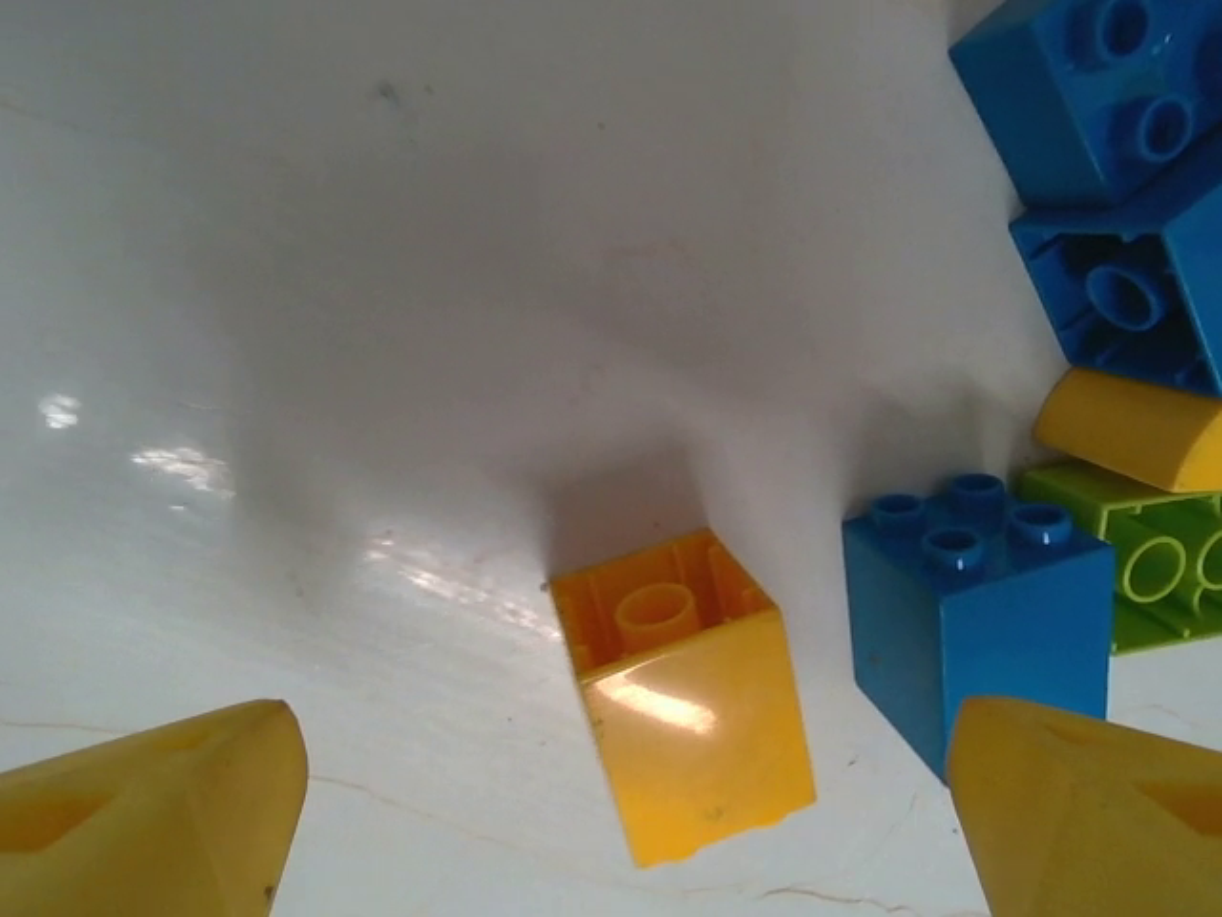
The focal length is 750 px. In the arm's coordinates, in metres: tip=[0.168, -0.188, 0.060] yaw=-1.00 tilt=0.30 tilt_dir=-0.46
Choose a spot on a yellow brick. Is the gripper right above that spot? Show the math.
Yellow brick: pixel (688, 698)
Going straight down, the gripper lands at: (600, 679)
Offset right in the picture ≈ 0.012 m
Offset up in the picture ≈ -0.005 m
Picture right, in the arm's axes = (cos(yaw), sin(yaw)) = (cos(-1.00), sin(-1.00)) = (0.540, -0.841)
Picture up, in the arm's axes = (-sin(yaw), cos(yaw)) = (0.841, 0.540)
Move = offset right · picture right + offset up · picture up = 0.012 · (0.540, -0.841) + (-0.005) · (0.841, 0.540) = (0.002, -0.013) m
Goal = tip + move = (0.168, -0.188) + (0.002, -0.013) = (0.170, -0.201) m
Distance to move = √(0.002² + (-0.013)²) = 0.013 m
Lined up (within 0.02 m)? 0.013 < 0.02, so yes
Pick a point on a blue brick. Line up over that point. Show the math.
Blue brick: pixel (974, 621)
Going straight down, the gripper lands at: (600, 679)
Offset right in the picture ≈ 0.059 m
Offset up in the picture ≈ 0.000 m
Picture right, in the arm's axes = (cos(yaw), sin(yaw)) = (cos(-1.00), sin(-1.00)) = (0.540, -0.841)
Picture up, in the arm's axes = (-sin(yaw), cos(yaw)) = (0.841, 0.540)
Move = offset right · picture right + offset up · picture up = 0.059 · (0.540, -0.841) + 0.000 · (0.841, 0.540) = (0.032, -0.050) m
Goal = tip + move = (0.168, -0.188) + (0.032, -0.050) = (0.200, -0.238) m
Distance to move = √(0.032² + (-0.050)²) = 0.059 m
Lined up already (within 0.02 m)? 0.059 ≥ 0.02, so no
